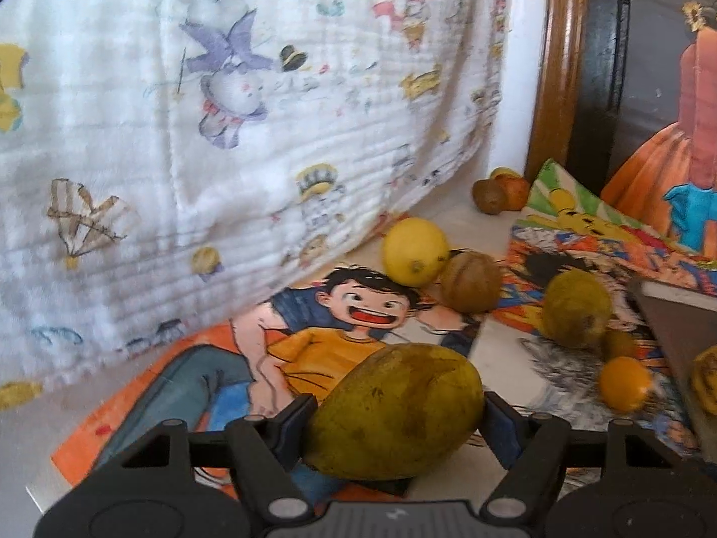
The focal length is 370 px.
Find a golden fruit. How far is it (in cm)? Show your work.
Location: (414, 245)
Edge pixels: (395, 281), (432, 222)
Apparent size = √((432 - 395)² + (281 - 222)²) = 70 px
Physical size ≈ 5.4 cm
Distance from the camera = focal length · physical size / apparent size = 370 · 5.4 / 70 = 28.5 cm
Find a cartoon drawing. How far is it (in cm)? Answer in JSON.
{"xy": [86, 227], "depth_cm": 9.4}
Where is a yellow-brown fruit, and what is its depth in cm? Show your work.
Location: (470, 277)
Edge pixels: (470, 251), (470, 313)
Apparent size = 313 - 251 = 62 px
Physical size ≈ 4.5 cm
Distance from the camera = focal length · physical size / apparent size = 370 · 4.5 / 62 = 26.9 cm
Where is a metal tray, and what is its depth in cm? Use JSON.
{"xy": [688, 322], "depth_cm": 30.2}
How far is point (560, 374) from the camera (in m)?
0.21
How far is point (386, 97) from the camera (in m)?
0.22
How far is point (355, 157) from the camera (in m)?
0.22
